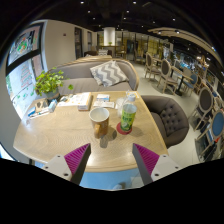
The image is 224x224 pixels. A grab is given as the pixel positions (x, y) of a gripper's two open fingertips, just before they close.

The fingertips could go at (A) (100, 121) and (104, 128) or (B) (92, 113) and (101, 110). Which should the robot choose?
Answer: A

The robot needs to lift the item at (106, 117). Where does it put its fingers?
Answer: [[91, 125], [110, 119]]

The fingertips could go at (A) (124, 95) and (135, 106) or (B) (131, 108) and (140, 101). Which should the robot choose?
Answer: A

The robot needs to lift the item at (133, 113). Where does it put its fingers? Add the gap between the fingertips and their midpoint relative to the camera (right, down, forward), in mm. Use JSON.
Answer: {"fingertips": [[123, 96], [138, 105]], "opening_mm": 85, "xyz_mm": [79, -48, 370]}

